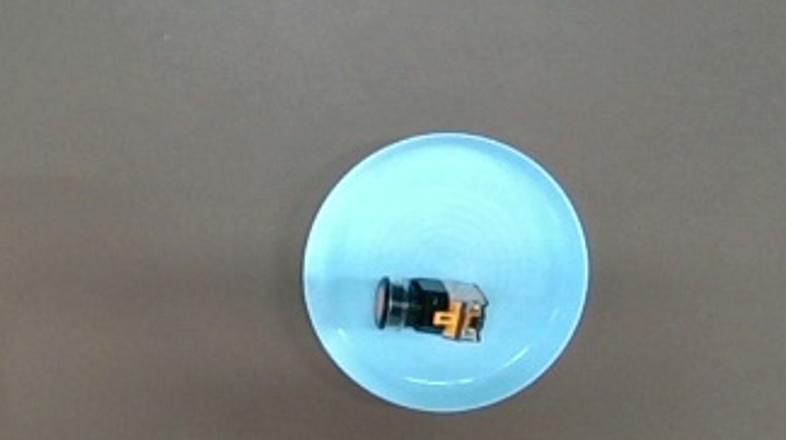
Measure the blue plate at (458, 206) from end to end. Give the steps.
True size ≈ 18.5 cm
Endpoints: (345, 372), (545, 172)
Apparent size = sqrt((545 - 345)^2 + (372 - 172)^2) = 283 px
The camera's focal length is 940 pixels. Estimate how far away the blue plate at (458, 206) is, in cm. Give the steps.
Distance = focal length * true size / apparent size = 940 * 18.5 / 283 = 61.4 cm
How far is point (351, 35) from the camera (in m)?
0.604
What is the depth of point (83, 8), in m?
0.602
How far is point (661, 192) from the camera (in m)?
0.619
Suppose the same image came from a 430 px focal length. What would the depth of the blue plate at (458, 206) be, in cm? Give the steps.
Distance = focal length * true size / apparent size = 430 * 18.5 / 283 = 28.1 cm
